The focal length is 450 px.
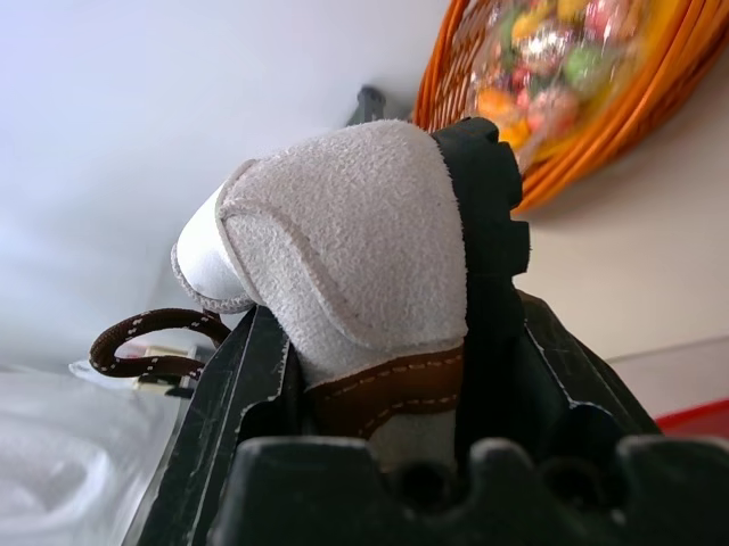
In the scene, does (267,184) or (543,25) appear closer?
(267,184)

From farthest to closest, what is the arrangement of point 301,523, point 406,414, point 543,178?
point 543,178
point 406,414
point 301,523

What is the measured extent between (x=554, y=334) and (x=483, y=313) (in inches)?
0.45

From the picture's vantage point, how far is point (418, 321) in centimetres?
6.3

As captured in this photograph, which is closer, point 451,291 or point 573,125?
point 451,291

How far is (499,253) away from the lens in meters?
0.071

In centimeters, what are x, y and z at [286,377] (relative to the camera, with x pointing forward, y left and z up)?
(6.0, 1.0, -1.4)

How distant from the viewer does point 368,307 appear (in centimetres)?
6.2

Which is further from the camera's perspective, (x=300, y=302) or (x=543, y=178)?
(x=543, y=178)

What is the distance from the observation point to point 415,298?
0.063 metres

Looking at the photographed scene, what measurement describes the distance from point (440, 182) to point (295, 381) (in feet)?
0.116

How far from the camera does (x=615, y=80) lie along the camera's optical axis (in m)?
0.234

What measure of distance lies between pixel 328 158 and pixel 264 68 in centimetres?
58.4

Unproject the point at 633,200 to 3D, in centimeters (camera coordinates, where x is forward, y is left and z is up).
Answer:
(26.1, -15.8, 4.0)

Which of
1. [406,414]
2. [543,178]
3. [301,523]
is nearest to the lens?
[301,523]

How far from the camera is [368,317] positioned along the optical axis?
0.205 feet

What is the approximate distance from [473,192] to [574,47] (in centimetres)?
25.8

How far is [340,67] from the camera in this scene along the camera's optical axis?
1.866 feet

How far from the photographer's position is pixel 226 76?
0.603 m

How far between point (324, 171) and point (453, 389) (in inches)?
1.49

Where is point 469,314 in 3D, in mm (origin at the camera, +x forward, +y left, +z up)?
(71, -17, -7)

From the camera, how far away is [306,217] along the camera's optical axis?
0.205ft
